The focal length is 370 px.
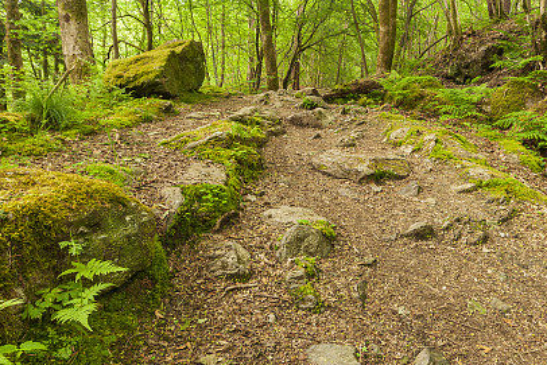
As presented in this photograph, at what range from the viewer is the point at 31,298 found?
238cm

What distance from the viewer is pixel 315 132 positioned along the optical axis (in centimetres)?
761

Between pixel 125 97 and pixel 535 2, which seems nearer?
pixel 125 97

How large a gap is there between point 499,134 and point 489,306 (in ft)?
16.8

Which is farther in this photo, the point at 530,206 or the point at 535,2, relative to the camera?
the point at 535,2

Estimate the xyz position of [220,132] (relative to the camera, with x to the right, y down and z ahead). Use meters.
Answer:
(-0.66, -0.74, 5.59)

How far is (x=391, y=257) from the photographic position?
372 centimetres

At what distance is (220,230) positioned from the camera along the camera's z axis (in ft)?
12.4

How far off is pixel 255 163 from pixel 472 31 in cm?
1063

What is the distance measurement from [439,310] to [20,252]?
2.96 meters

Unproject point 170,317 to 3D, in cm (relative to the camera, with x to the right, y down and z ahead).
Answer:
(-64, 91, 282)

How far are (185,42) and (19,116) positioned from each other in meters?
5.26

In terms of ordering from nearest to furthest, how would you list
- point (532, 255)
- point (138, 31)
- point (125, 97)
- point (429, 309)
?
point (429, 309) < point (532, 255) < point (125, 97) < point (138, 31)

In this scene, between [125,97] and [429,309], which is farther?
[125,97]

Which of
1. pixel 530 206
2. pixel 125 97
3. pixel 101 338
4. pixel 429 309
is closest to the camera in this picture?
pixel 101 338

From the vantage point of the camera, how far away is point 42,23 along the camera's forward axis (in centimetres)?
1292

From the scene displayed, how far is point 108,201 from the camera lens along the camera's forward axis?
303cm

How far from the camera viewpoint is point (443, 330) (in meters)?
2.83

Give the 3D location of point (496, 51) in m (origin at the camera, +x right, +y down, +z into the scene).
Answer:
(6.95, -4.04, 10.16)

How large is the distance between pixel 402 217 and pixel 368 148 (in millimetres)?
2371

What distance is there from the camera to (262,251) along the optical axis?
3.52 meters

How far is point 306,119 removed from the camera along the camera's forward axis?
8102 mm

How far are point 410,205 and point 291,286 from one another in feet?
7.62
